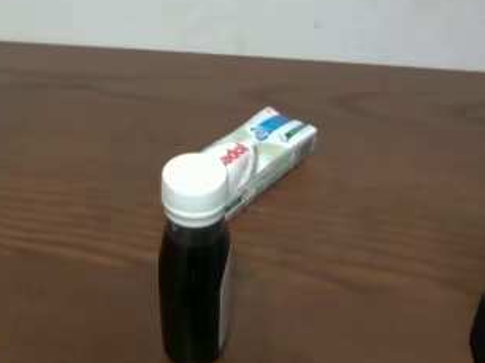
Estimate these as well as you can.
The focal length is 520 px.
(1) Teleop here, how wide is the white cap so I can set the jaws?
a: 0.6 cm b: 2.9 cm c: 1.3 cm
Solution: b
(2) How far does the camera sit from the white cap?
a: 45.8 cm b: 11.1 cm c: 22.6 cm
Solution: c
